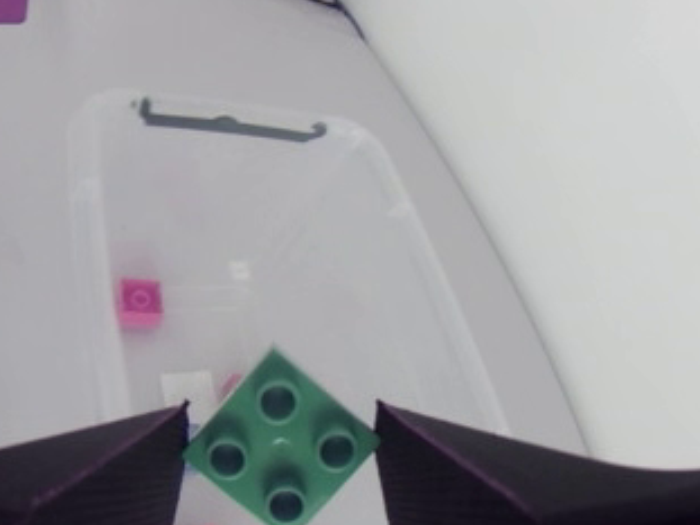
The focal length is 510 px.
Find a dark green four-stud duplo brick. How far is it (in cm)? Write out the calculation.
Location: (280, 442)
Endpoints: (227, 400), (334, 493)
Apparent span = sqrt((334 - 227)**2 + (493 - 400)**2) = 142 px
True span ~ 3.5 cm
Depth = focal length * true span / apparent span = 510 * 3.5 / 142 = 12.6 cm
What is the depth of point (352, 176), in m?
0.325
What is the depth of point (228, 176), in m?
0.330
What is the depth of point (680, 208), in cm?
42.3
